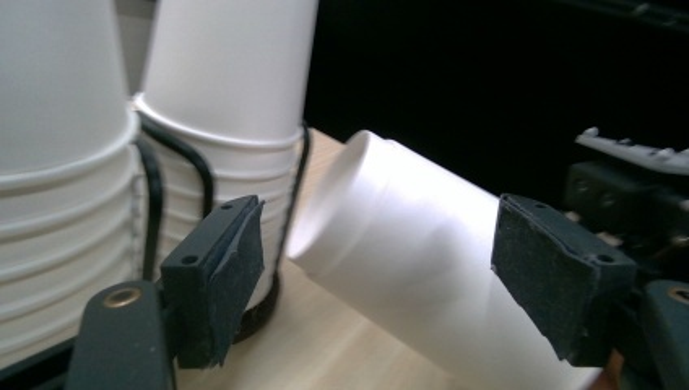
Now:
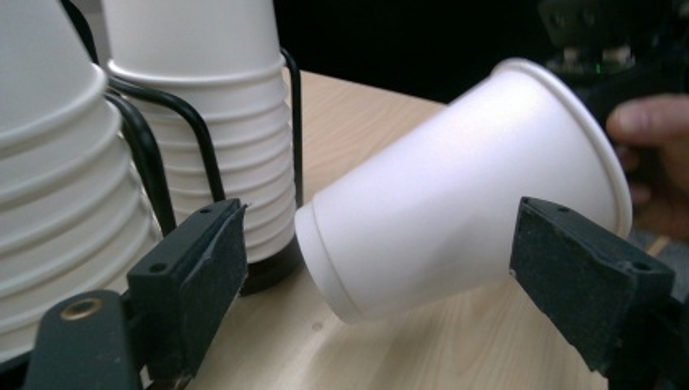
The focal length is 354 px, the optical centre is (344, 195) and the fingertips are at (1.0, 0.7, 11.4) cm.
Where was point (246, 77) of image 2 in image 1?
[262, 144]
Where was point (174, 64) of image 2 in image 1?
[202, 118]
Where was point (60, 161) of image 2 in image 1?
[69, 205]
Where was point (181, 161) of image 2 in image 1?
[182, 207]
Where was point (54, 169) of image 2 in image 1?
[60, 212]
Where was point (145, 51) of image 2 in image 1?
[177, 97]
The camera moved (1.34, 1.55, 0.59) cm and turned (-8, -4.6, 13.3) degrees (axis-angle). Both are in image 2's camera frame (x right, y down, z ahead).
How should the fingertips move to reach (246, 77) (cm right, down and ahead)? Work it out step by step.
Same point in image 1: (262, 144)
Lens distortion: small
Without the rotation = (262, 144) rotated by (8, 4.6, -13.3) degrees = (274, 111)
Shift in y = 111 - 77 = 34 px
Pixels from centre = 111 - 195 = -84 px
Depth = (focal length · move down - pixels from centre · move ahead) / shift = (354 · 1.55 - (-84) · 0.59) / 34 = (548.7 - (-49.56)) / 34 = 598.26 / 34 = 17.6 cm
Right of the camera = (x - centre x) · depth / focal length = (246 - 344) · 17.6 / 354 = -4.9 cm
Down from the camera = (y - centre y) · depth / focal length = (77 - 195) · 17.6 / 354 = -5.9 cm
Offset = (right, down, depth) - fingertips = (-4.9, -5.9, 17.6) - (1.0, 0.7, 11.4) = (-5.9, -6.6, 6.2) cm
Between the fingers? no
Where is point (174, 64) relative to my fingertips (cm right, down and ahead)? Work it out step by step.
Same point in image 1: (202, 118)
Lens distortion: small
Without the rotation = (202, 118) rotated by (8, 4.6, -13.3) degrees = (210, 100)
Shift in x = 210 - 174 = 36 px
Pixels from centre = 210 - 344 = -134 px
Depth = (focal length · move right - pixels from centre · move ahead) / shift = (354 · 1.34 - (-134) · 0.59) / 36 = (474.36 - (-79.06)) / 36 = 553.42 / 36 = 15.4 cm
Right of the camera = (x - centre x) · depth / focal length = (174 - 344) · 15.4 / 354 = -7.4 cm
Down from the camera = (y - centre y) · depth / focal length = (64 - 195) · 15.4 / 354 = -5.7 cm
Offset = (right, down, depth) - fingertips = (-7.4, -5.7, 15.4) - (1.0, 0.7, 11.4) = (-8.4, -6.4, 4.0) cm
Between the fingers? no
